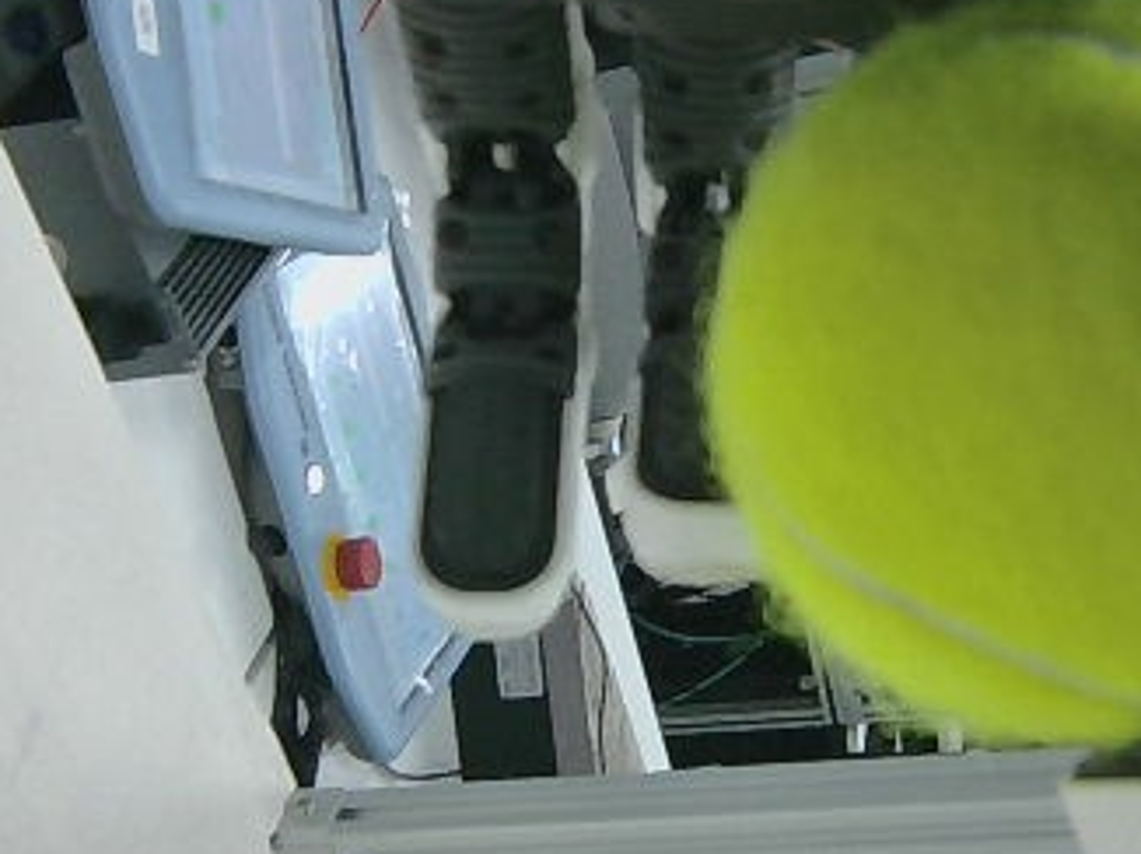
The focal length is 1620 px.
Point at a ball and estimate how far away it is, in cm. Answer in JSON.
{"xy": [1037, 362], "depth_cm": 10.3}
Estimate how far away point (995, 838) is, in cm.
60.8
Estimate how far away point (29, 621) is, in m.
0.533
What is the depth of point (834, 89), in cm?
11.3
